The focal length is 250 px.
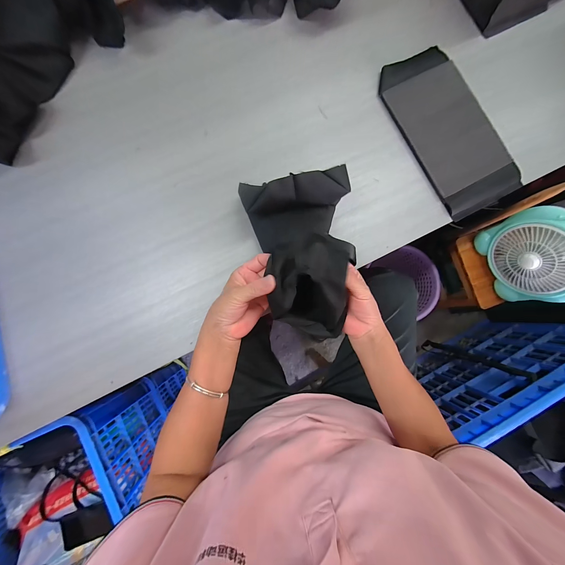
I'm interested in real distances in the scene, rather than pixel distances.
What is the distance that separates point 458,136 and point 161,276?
0.567m

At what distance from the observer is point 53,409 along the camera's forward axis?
382 millimetres

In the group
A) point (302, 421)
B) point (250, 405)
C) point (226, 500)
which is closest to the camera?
point (226, 500)

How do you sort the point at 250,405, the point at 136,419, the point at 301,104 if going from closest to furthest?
the point at 301,104 → the point at 250,405 → the point at 136,419

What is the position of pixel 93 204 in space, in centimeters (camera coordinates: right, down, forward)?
(-30.9, -12.8, 41.6)

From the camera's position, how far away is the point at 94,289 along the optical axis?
1.321 ft

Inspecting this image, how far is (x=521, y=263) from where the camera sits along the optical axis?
65.2 cm

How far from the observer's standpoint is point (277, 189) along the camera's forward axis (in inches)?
13.77

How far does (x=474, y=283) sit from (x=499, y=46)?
0.551 meters

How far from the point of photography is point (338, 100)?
445 millimetres

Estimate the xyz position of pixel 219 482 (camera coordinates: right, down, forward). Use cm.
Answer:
(-7.0, 22.4, 28.5)

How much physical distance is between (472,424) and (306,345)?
2.064 feet

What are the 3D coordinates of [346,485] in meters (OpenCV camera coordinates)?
(0.062, 0.197, 0.247)

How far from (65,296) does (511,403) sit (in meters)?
0.957

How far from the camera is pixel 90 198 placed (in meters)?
0.417

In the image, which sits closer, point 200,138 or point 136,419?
point 200,138

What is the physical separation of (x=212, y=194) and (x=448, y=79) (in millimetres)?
462

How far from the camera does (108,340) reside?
40.0cm

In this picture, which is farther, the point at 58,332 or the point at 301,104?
the point at 301,104

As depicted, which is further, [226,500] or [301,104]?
[301,104]

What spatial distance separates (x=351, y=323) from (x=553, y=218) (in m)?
0.581

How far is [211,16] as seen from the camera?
0.457 meters

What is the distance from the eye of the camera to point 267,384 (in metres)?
0.515
